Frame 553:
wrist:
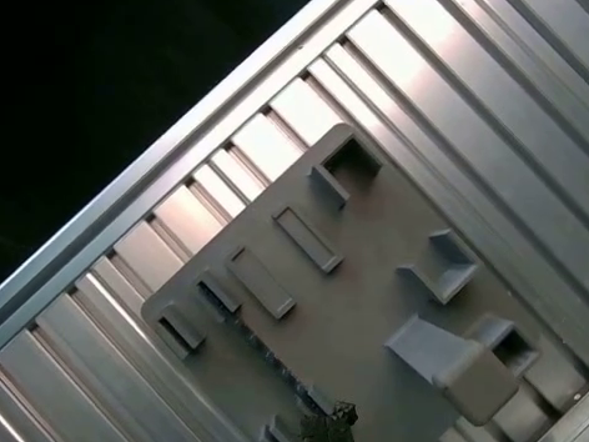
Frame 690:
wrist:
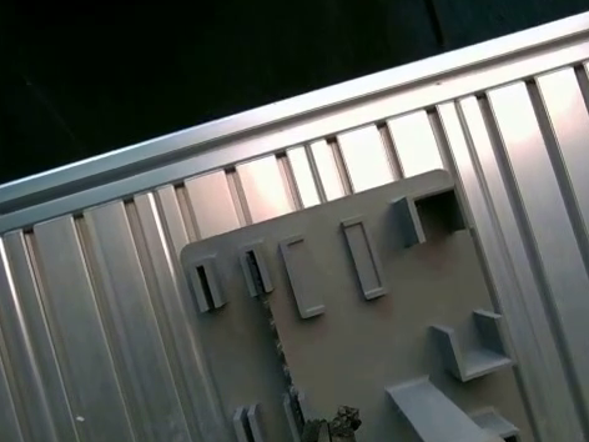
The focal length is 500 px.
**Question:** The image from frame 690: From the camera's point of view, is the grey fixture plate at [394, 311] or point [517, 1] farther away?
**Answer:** Point [517, 1].

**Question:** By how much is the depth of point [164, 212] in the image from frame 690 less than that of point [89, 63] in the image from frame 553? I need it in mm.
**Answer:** 832 millimeters.

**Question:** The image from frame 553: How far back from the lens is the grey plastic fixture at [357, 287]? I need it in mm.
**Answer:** 359 millimeters.

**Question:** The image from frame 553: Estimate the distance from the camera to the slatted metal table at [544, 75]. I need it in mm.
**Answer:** 378 millimeters.

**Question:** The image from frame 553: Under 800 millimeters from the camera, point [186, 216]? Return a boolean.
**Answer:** True

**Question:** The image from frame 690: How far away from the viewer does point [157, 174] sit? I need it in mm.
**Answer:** 371 millimeters.

